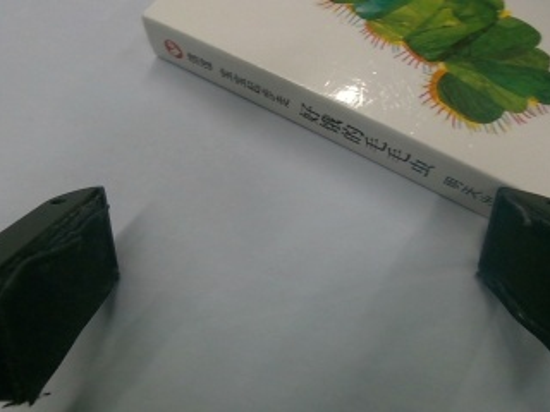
Q1. What depth does the camera see pixel (220, 369) at?
A1. 8.7 cm.

Q2. What depth does the camera see pixel (293, 290) at?
A2. 9.4 cm.

Q3. What depth does the camera see pixel (171, 38) at?
A3. 11.2 cm.

Q4. What depth does the camera see pixel (177, 64) at?
A4. 11.9 cm.

Q5. What depth does the camera see pixel (463, 258) at?
A5. 9.8 cm.

